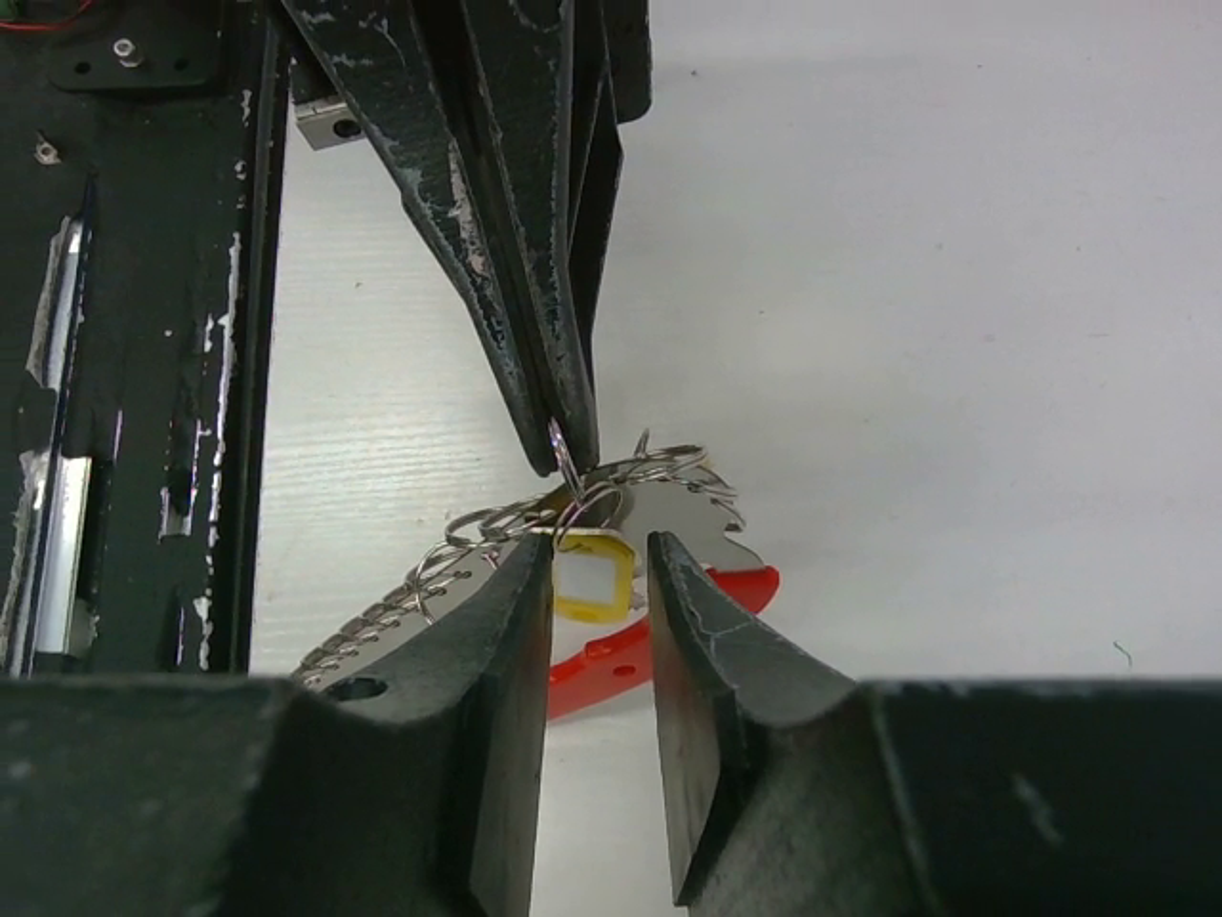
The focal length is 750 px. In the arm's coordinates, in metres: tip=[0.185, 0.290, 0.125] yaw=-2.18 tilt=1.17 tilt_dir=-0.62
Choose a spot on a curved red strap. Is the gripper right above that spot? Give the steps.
Curved red strap: at (613, 663)
Where the gripper would land: (601, 550)
Offset right in the picture ≈ 0.005 m
Offset up in the picture ≈ -0.022 m
Picture right, in the arm's axes = (cos(yaw), sin(yaw)) = (cos(-2.18), sin(-2.18)) = (-0.572, -0.820)
Picture up, in the arm's axes = (-sin(yaw), cos(yaw)) = (0.820, -0.572)
Move = offset right × picture right + offset up × picture up = 0.005 × (-0.572, -0.820) + (-0.022) × (0.820, -0.572) = (-0.021, 0.008) m
Goal = tip + move = (0.185, 0.290) + (-0.021, 0.008) = (0.164, 0.298) m
Length of the move = √((-0.021)² + 0.008²) = 0.022 m
Lined up (within 0.02 m)? 0.022 ≥ 0.02, so no
